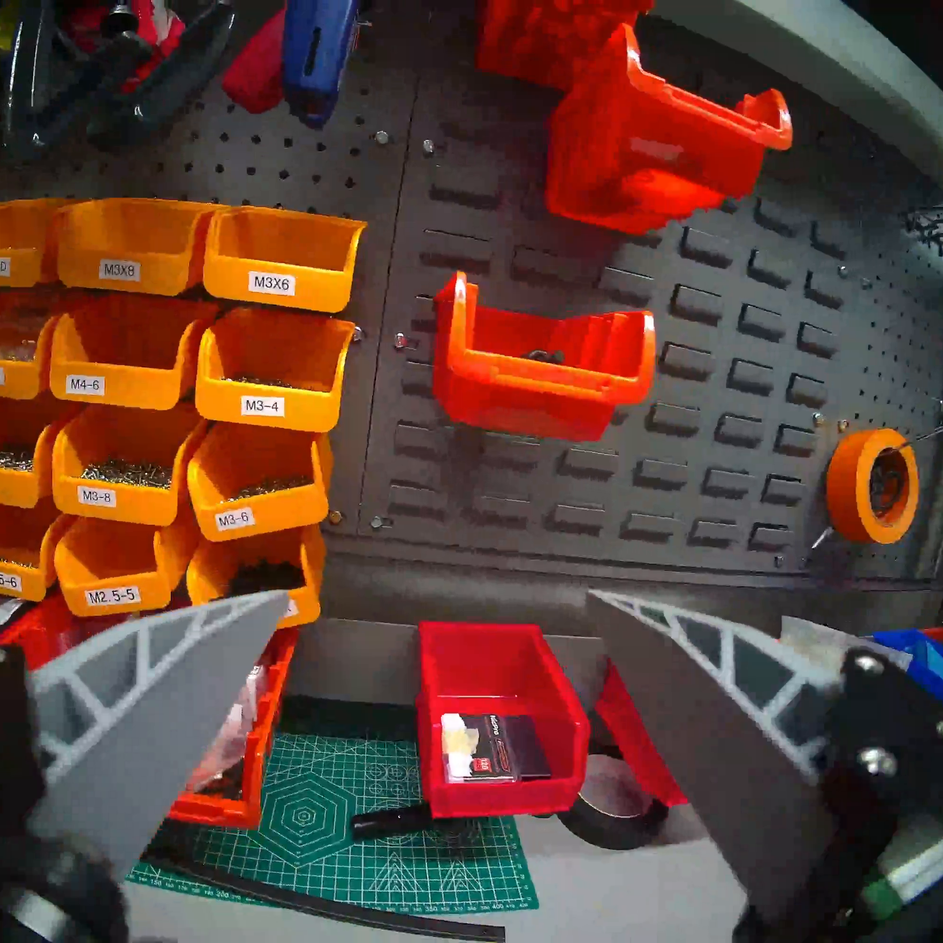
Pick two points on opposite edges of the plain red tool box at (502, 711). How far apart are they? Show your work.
Physical span ≈ 14.5 cm
Endpoints: (501, 624), (505, 815)
Span in pixels = sqrt((505 - 501)^2 + (815 - 624)^2) = 191 px
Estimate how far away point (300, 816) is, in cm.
35.1
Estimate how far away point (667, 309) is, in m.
0.373
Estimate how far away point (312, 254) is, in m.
0.311
